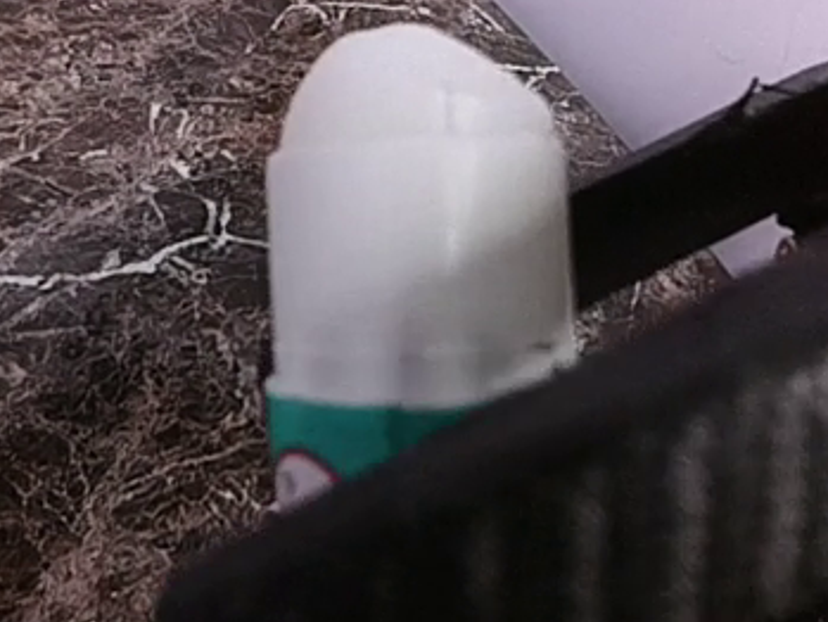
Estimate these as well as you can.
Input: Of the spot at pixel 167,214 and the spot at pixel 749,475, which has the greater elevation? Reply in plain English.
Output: Of the spot at pixel 167,214 and the spot at pixel 749,475, the spot at pixel 749,475 is higher.
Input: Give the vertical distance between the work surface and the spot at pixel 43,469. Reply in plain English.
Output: The spot at pixel 43,469 is 0.0 cm above the work surface.
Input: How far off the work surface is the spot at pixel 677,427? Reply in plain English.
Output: The spot at pixel 677,427 is 28.3 cm above the work surface.
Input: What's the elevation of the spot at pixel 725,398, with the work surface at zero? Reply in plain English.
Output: Measured up from the work surface, the spot at pixel 725,398 is at 28.4 cm.
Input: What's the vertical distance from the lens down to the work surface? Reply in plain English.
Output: The lens's height over the work surface is 29.8 cm.
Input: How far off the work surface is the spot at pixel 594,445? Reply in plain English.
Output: Measured up from the work surface, the spot at pixel 594,445 is at 28.1 cm.
